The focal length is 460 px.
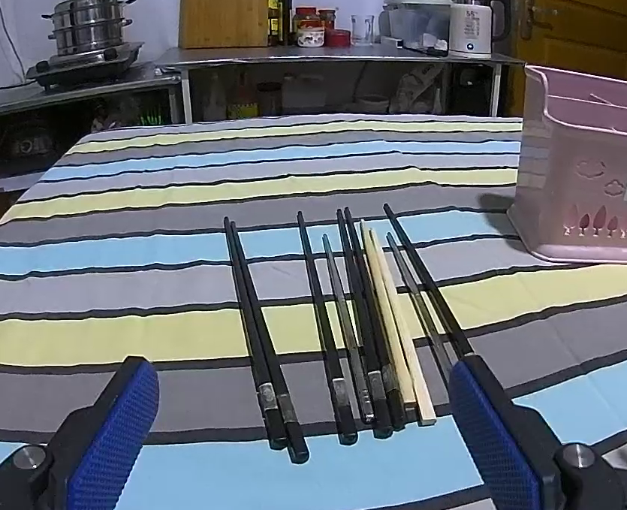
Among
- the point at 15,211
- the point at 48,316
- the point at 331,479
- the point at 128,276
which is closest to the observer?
the point at 331,479

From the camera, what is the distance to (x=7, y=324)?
0.854 ft

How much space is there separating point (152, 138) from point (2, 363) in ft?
1.470

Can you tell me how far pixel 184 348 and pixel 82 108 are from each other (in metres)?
1.349

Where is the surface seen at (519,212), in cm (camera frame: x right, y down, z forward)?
(17.6, -3.5, 36.4)

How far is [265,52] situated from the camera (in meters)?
1.329

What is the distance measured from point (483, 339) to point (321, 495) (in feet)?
0.448

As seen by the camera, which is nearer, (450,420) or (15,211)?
(450,420)

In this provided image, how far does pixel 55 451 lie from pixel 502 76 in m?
1.748

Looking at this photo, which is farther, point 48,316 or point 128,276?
point 128,276

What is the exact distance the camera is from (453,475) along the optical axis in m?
0.179

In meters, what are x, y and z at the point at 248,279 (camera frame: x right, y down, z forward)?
(-0.044, 0.016, 0.310)

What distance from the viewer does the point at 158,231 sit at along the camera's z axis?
0.373 m

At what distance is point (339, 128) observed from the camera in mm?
636

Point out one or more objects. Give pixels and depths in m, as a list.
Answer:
- steel counter (333,59): 1.241 m
- pink divided utensil basket (603,179): 0.295 m
- table (160,487): 0.175 m

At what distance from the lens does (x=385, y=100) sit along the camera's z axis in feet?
5.536

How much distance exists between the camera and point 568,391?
0.704 feet

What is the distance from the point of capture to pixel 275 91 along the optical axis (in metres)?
1.593
